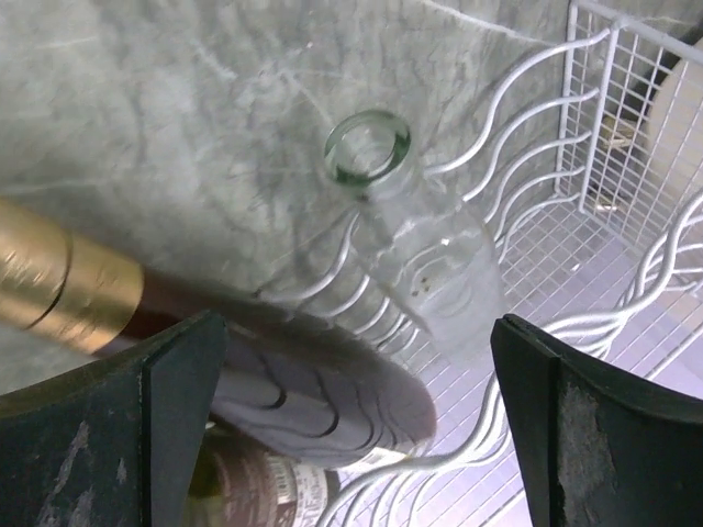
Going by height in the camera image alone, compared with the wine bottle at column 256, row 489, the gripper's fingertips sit higher.
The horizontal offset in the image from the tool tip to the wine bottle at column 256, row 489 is 5.8 centimetres left.
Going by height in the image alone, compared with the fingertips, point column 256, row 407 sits lower.
